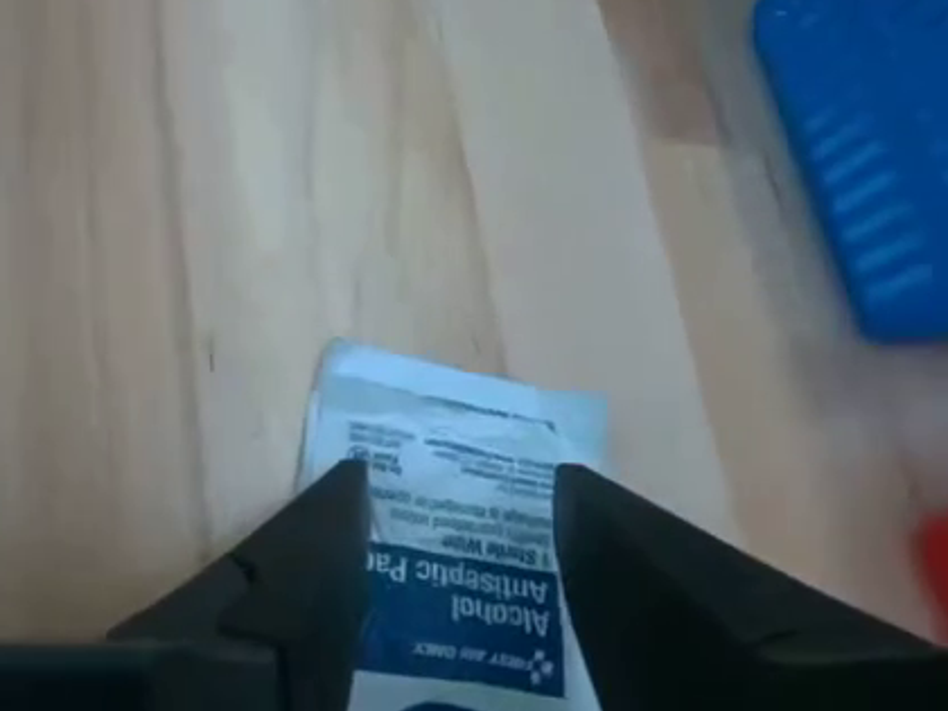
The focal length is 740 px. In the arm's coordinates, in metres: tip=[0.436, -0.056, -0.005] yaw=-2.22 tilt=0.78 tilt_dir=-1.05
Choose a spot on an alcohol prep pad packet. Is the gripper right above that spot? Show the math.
Alcohol prep pad packet: at (445, 531)
Going straight down, the gripper lands at: (436, 500)
Gap right in the picture ≈ 0.001 m
Gap up in the picture ≈ -0.005 m
Picture right, in the arm's axes = (cos(yaw), sin(yaw)) = (cos(-2.22), sin(-2.22)) = (-0.605, -0.797)
Picture up, in the arm's axes = (-sin(yaw), cos(yaw)) = (0.797, -0.605)
Move = gap right × picture right + gap up × picture up = 0.001 × (-0.605, -0.797) + (-0.005) × (0.797, -0.605) = (-0.005, 0.002) m
Target = tip + move = (0.436, -0.056) + (-0.005, 0.002) = (0.431, -0.054) m
Length of the move = √((-0.005)² + 0.002²) = 0.005 m
Lined up (within 0.02 m)? 0.005 < 0.02, so yes
